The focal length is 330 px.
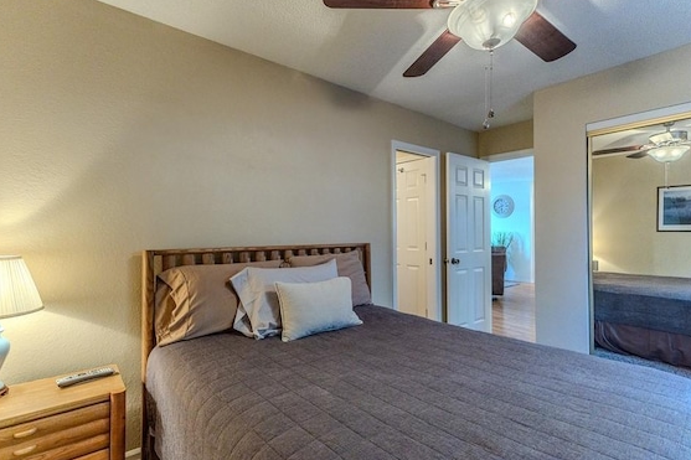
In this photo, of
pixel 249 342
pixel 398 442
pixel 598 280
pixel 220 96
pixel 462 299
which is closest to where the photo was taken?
pixel 398 442

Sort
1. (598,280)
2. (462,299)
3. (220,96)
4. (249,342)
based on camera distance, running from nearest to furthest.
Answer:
(249,342) < (220,96) < (598,280) < (462,299)

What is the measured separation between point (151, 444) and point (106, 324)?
71 cm

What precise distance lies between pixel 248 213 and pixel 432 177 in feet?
7.31

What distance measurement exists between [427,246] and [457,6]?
275cm

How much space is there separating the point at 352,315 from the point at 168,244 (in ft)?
4.09

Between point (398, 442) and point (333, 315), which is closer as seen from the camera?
point (398, 442)

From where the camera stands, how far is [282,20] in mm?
2076

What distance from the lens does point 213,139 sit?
7.64 ft

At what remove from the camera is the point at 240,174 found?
96.3 inches

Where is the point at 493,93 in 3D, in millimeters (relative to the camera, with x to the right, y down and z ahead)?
(1408, -1297, 3147)

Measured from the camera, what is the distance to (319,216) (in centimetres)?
289

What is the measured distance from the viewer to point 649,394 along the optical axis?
1.17 m

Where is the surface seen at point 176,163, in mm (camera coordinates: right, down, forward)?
(-1085, -433, 2176)

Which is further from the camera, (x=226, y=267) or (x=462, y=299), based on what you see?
(x=462, y=299)

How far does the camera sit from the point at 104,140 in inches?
76.2

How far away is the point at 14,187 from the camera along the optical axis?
5.57ft

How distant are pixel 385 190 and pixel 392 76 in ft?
3.45

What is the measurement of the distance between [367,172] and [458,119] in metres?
1.52

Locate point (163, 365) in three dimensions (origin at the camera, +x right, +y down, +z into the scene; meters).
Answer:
(-0.90, 0.67, 1.68)

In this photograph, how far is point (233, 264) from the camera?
2165 mm

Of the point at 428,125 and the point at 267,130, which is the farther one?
the point at 428,125

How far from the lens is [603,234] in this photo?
2901mm
